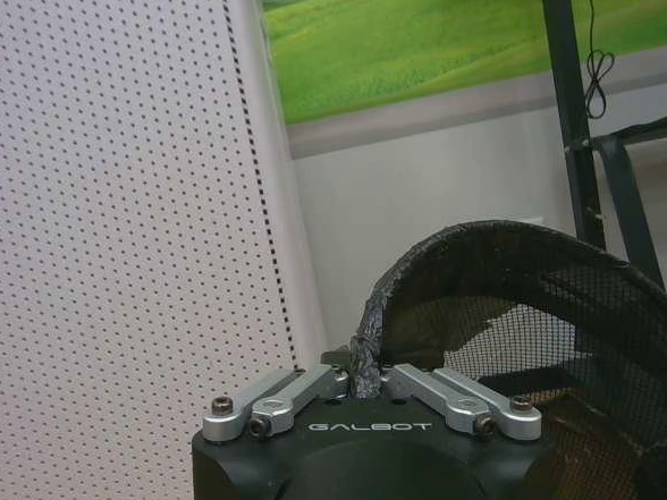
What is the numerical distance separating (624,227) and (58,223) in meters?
0.925

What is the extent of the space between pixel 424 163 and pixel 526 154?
9.58 inches

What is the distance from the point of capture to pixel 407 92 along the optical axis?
1.076 metres

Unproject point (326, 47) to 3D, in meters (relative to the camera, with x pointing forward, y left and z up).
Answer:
(1.080, 0.018, 0.489)

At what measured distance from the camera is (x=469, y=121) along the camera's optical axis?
1073 millimetres

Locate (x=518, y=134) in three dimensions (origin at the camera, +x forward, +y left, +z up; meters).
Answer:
(1.068, -0.443, 0.276)

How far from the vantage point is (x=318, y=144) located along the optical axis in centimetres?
109.8

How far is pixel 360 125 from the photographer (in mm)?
1089

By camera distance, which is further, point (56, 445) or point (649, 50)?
point (649, 50)

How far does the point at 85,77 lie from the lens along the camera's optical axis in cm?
60.0

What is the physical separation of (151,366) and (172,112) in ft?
1.152

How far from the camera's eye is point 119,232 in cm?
61.1

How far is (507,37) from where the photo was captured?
1.053 metres

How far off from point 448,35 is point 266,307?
0.825 metres

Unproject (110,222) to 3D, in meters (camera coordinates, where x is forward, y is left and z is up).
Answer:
(0.611, 0.306, 0.037)

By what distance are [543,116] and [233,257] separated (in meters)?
0.849

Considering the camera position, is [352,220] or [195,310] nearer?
[195,310]

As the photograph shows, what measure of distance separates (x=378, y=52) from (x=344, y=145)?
23.4 cm

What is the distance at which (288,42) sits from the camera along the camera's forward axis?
3.555ft

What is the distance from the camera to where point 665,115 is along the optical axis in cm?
104.5

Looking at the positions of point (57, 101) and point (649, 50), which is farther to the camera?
point (649, 50)
